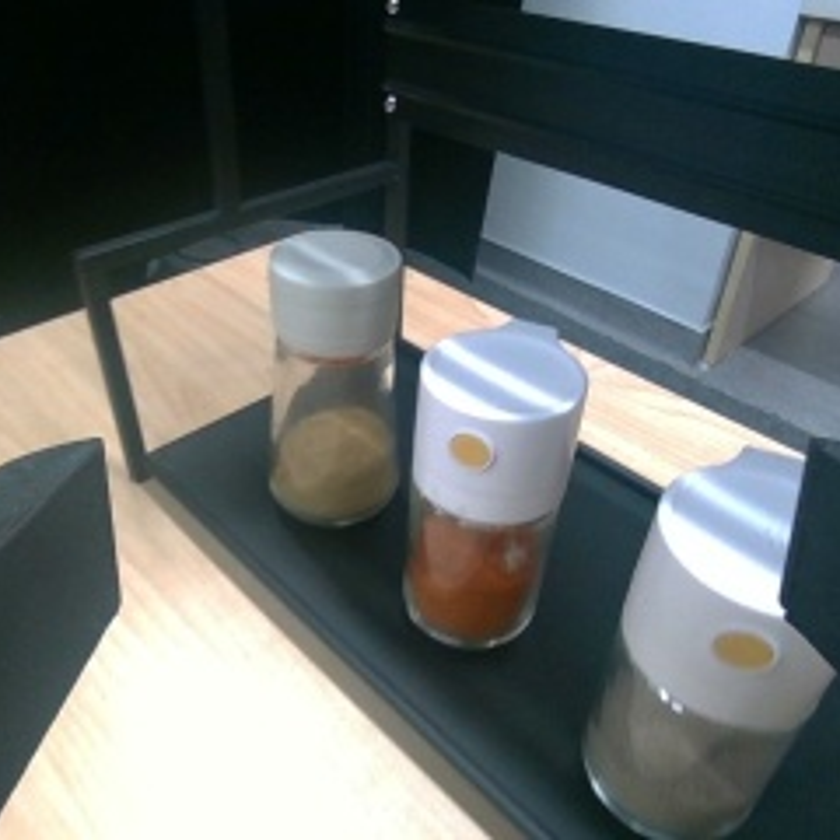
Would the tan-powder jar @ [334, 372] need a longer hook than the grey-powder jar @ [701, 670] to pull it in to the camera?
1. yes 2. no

1.

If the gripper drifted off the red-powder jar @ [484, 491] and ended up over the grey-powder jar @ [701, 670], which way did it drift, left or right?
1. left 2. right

2.

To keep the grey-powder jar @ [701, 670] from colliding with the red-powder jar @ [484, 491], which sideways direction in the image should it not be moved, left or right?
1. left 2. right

1.

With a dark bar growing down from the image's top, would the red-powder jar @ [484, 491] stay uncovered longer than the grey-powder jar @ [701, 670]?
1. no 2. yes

1.

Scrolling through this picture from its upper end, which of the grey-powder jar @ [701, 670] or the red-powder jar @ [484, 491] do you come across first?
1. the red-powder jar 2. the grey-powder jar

1.

